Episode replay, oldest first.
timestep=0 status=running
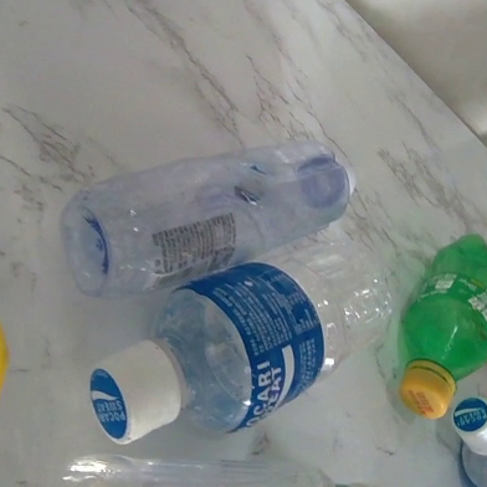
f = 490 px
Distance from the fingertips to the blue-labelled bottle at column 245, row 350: 3.6 inches.
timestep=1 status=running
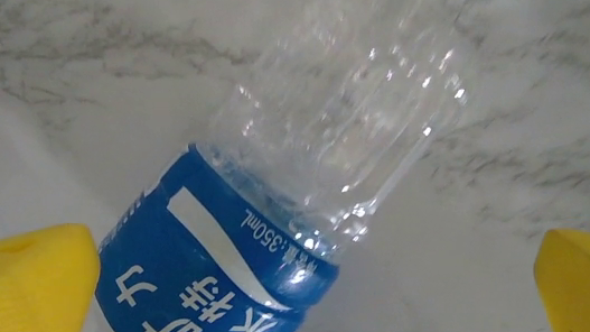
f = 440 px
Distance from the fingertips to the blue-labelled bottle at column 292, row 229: 0.8 inches.
